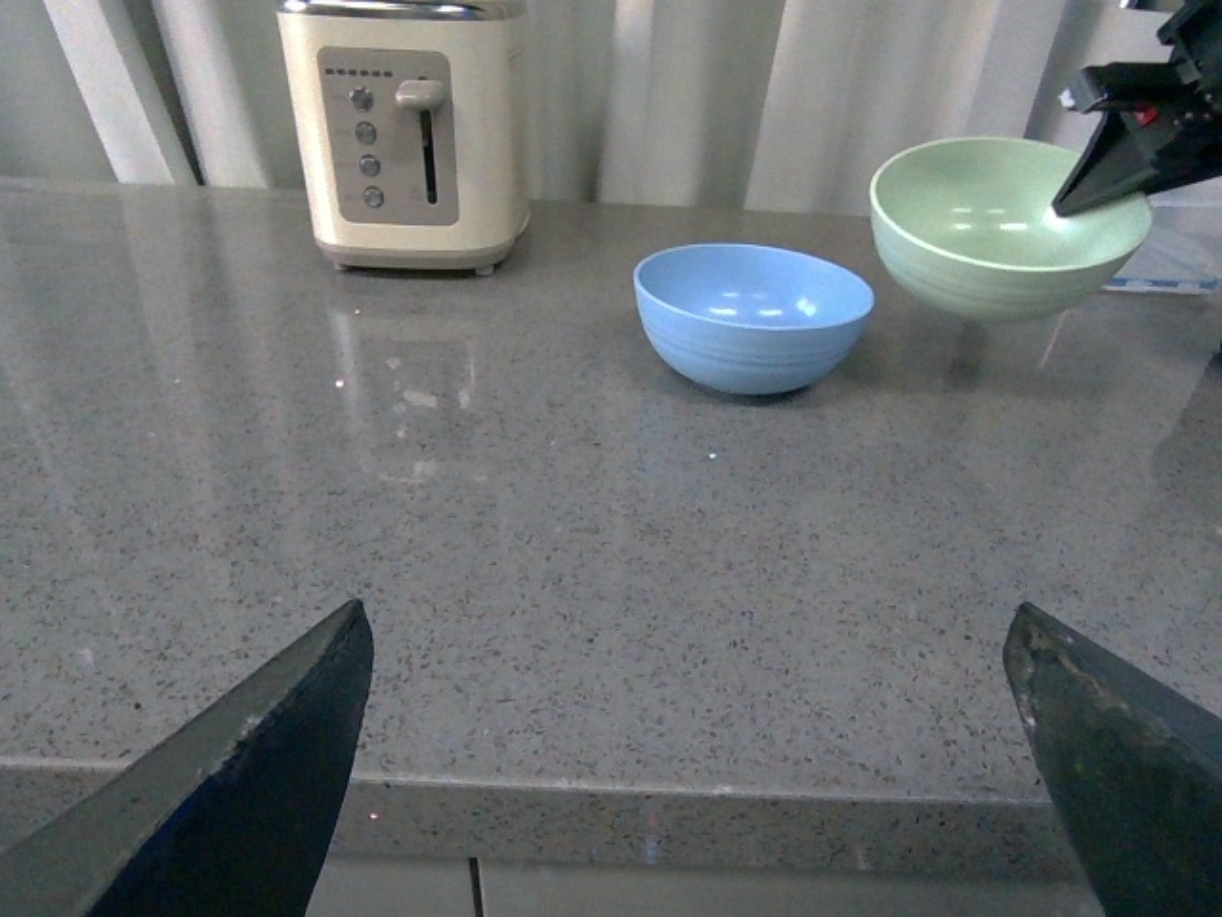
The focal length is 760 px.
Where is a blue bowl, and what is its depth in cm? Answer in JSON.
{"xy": [757, 339], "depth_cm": 37.6}
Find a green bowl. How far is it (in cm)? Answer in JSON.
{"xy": [969, 234], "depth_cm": 47.6}
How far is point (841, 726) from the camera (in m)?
0.24
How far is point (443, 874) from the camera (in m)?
0.24
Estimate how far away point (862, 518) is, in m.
0.34
